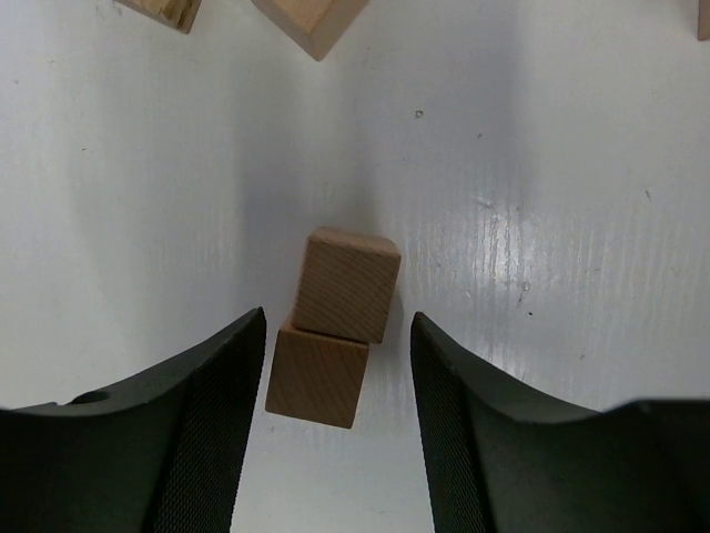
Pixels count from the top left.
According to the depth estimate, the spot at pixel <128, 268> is 16.5 cm from the camera.
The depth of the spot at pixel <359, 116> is 15.3 cm.
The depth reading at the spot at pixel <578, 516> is 4.6 cm.
